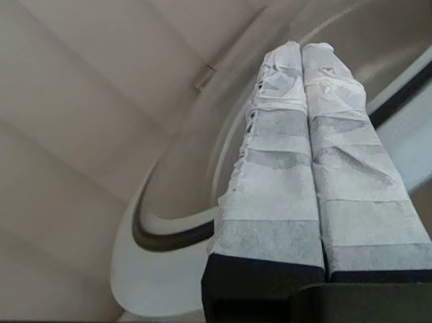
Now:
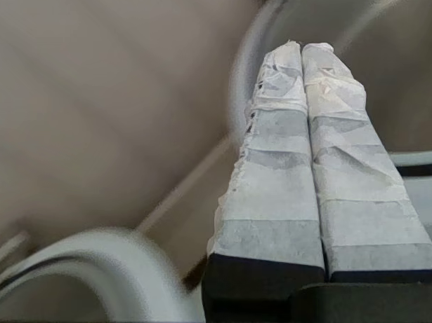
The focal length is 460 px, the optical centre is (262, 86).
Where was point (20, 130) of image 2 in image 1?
out of view
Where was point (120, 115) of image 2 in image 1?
[46, 244]
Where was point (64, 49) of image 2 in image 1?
out of view
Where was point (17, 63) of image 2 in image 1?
out of view
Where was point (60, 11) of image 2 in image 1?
out of view
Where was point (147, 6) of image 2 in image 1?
[70, 122]
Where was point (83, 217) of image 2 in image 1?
out of view
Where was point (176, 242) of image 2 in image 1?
out of view
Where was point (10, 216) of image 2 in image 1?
out of view
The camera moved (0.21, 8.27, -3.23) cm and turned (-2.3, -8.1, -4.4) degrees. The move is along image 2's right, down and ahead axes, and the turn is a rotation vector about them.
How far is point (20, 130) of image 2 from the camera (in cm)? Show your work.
Match in image 1: out of view, so can't triangulate
Estimated depth ~ 42.8 cm
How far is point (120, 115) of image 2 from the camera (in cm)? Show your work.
Match in image 1: (46, 244)
Lens distortion: small
With the camera's turn undone = (46, 244) rotated by (2.3, 8.1, 4.4) degrees = (113, 202)
Parallax in y = 202 - 115 = 87 px
Pixels from centre = 202 - 86 = 116 px
Depth = (focal length * move down - pixels from centre * move ahead) / parallax = (460 * 8.27 - 116 * (-3.23)) / 87 = (3804.2 - (-374.68)) / 87 = 4178.88 / 87 = 48.0 cm
